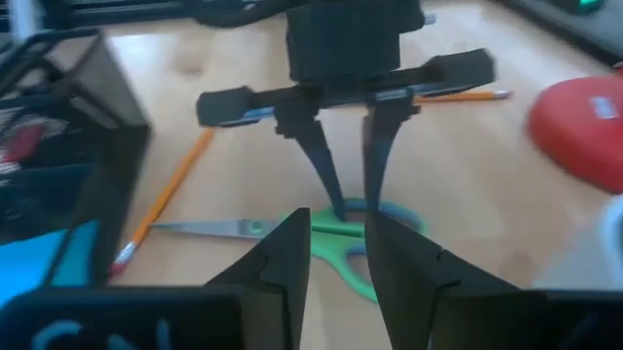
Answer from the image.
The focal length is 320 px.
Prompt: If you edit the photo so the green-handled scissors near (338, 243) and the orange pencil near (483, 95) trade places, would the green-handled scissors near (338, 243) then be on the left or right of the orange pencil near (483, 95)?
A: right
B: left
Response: A

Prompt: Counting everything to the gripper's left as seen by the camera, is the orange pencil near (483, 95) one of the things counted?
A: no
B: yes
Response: A

